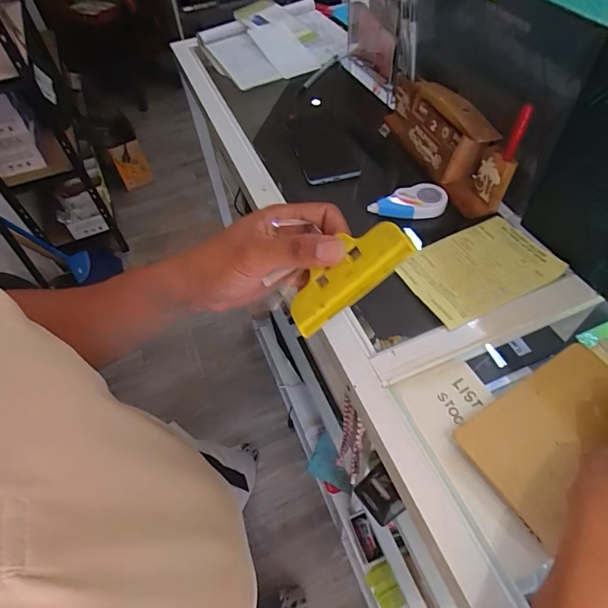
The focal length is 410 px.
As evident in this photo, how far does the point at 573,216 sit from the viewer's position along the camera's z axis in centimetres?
39.7

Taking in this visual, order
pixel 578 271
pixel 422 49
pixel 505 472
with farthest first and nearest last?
pixel 422 49
pixel 578 271
pixel 505 472

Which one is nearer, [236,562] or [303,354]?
[236,562]

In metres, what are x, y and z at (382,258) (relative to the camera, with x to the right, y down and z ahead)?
(0.050, -0.029, 0.261)

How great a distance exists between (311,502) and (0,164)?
1501 mm

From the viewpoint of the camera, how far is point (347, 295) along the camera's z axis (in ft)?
0.90

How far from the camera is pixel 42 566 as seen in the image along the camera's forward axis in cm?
16.6

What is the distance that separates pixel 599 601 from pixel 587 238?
30.8 centimetres

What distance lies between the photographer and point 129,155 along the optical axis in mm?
1874

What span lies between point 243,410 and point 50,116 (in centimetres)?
123.1

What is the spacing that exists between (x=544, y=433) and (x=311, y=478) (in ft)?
3.53

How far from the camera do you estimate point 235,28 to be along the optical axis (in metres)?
0.74

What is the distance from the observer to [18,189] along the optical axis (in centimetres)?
142.0

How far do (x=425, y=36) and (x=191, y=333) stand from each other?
1.33 m

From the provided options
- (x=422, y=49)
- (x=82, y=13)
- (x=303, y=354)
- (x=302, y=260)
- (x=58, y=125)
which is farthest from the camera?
(x=82, y=13)

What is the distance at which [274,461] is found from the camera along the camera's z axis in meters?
1.35

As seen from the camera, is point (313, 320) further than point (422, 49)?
No

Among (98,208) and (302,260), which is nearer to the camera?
(302,260)

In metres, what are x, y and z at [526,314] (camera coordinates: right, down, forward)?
(0.213, 0.010, 0.391)

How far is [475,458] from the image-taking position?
0.32m

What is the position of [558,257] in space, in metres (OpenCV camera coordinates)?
(0.267, -0.049, 0.427)

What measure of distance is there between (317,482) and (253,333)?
1.969ft

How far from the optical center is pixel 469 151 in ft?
1.53
